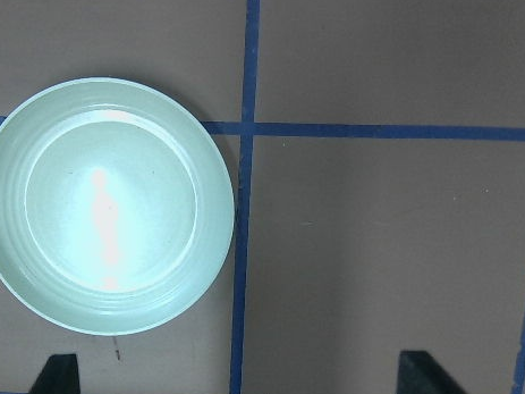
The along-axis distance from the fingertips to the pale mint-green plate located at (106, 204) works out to 267 mm.
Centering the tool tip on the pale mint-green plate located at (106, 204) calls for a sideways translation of 92 mm to the left.
